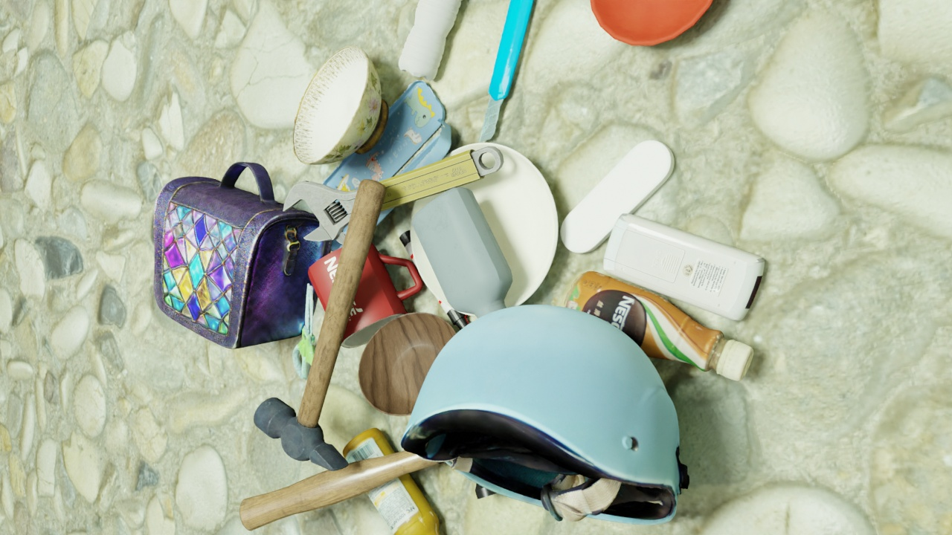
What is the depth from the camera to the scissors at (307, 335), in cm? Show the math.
Edge pixels: (314, 289), (296, 372)
Physical size across the view ≈ 10.7 cm
Apparent size = √((314 - 296)² + (372 - 289)²) = 85 px
Focal length ≈ 680 px
Depth = focal length · physical size / apparent size = 680 · 10.7 / 85 = 85.6 cm
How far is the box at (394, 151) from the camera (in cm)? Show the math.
Edge pixels: (430, 85), (338, 189)
Physical size across the view ≈ 16.3 cm
Apparent size = √((430 - 338)² + (189 - 85)²) = 139 px
Depth = focal length · physical size / apparent size = 680 · 16.3 / 139 = 79.7 cm
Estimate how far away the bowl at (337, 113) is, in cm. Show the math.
Edge pixels: (362, 50), (305, 163)
Physical size across the view ≈ 14.8 cm
Apparent size = √((362 - 305)² + (163 - 50)²) = 127 px
Depth = focal length · physical size / apparent size = 680 · 14.8 / 127 = 79.2 cm
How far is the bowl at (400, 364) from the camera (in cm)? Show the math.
Edge pixels: (428, 313), (375, 408)
Physical size across the view ≈ 11.8 cm
Apparent size = √((428 - 375)² + (408 - 313)²) = 109 px
Depth = focal length · physical size / apparent size = 680 · 11.8 / 109 = 73.6 cm
